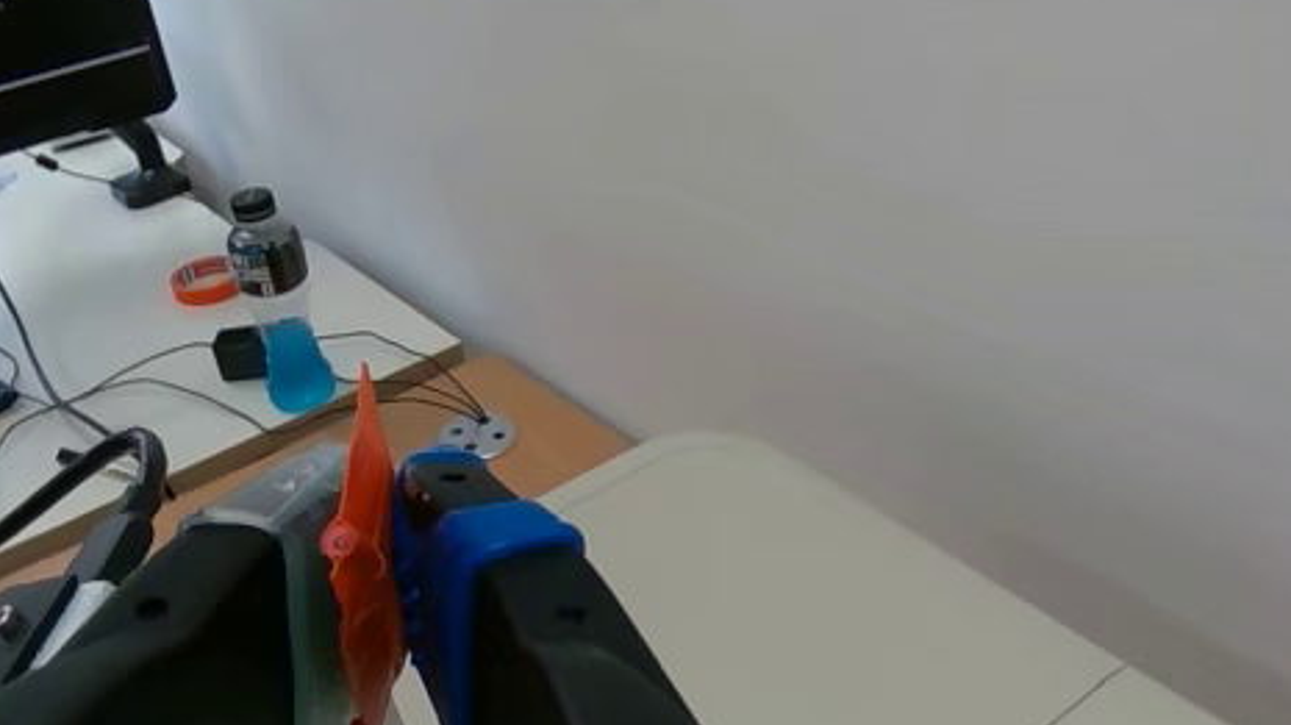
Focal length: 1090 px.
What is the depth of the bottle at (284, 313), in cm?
108.5
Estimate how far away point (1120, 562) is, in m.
0.633
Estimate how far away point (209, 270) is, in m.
1.347
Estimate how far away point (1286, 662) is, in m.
0.571
